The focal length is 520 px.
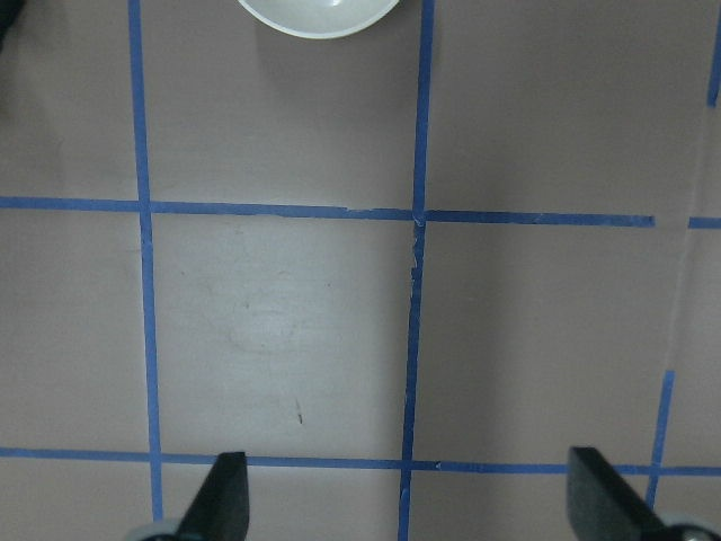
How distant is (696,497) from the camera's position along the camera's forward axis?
1.677ft

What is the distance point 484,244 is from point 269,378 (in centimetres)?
23.0

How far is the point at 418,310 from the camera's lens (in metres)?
0.471

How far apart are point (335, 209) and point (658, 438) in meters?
0.377

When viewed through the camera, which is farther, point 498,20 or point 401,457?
point 401,457

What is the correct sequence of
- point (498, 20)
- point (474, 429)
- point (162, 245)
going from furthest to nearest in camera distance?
point (474, 429)
point (162, 245)
point (498, 20)

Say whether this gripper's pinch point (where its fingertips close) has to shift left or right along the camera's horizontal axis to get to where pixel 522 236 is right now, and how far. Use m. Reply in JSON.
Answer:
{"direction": "right", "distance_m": 0.126}

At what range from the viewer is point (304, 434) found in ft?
1.628

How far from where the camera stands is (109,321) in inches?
18.57

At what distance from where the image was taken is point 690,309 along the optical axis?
1.547ft

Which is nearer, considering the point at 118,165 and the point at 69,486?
the point at 118,165

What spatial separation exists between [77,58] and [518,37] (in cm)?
35.9

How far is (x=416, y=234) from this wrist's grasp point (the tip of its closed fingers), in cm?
31.1

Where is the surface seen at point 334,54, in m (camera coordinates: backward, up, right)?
(-0.425, 0.177, -0.024)

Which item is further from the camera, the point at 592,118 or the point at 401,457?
the point at 401,457

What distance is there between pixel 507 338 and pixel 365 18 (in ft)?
0.962

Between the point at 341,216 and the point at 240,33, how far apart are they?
169mm

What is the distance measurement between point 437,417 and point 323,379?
0.114m

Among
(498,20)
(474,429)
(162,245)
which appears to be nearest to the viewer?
(498,20)

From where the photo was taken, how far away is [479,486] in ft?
1.667

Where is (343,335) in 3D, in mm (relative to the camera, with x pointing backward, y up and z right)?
(-476, -57, -19)

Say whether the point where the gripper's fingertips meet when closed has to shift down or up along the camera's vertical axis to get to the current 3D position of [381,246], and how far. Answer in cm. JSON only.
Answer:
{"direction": "up", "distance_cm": 8.1}

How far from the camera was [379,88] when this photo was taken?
431 mm

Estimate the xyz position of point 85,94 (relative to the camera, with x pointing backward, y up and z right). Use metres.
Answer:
(-0.430, 0.147, -0.230)

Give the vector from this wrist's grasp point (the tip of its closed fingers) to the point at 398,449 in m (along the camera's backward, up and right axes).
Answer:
(-0.339, -0.111, 0.021)

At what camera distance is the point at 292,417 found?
492 mm

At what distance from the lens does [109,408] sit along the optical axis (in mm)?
490
